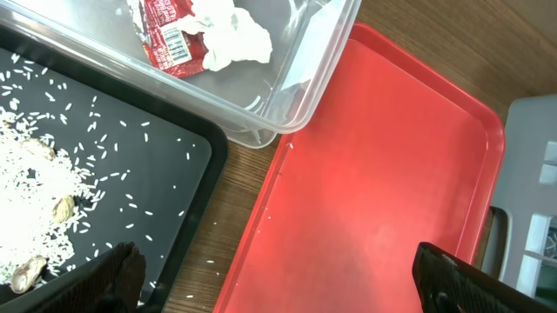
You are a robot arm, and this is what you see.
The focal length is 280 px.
side-to-side offset of the wrapper at 165,35 from fingertips Something like 9.6 cm left.
